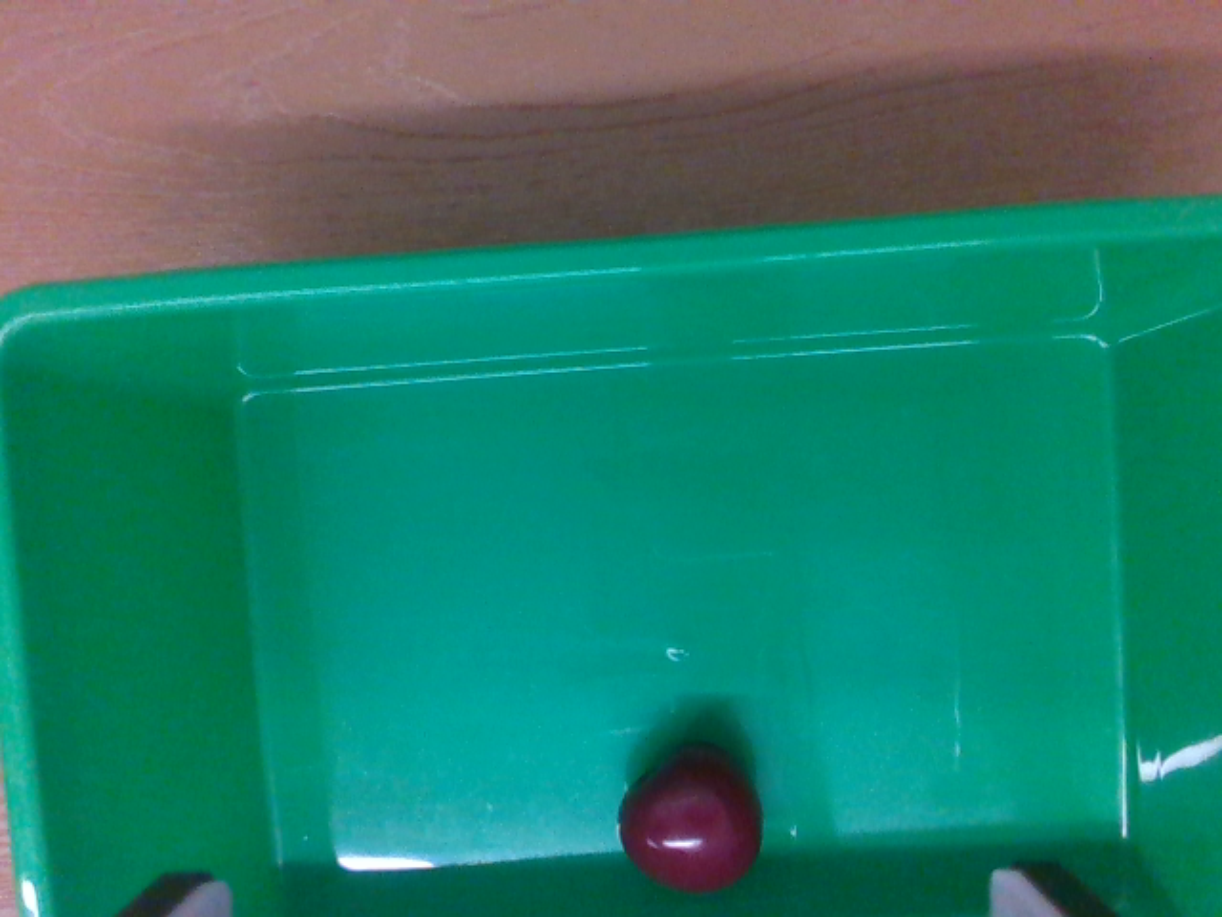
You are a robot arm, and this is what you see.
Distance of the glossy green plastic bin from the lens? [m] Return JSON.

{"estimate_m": 0.469}

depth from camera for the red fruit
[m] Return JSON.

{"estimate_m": 0.422}

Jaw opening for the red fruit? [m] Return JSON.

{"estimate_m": 0.050}

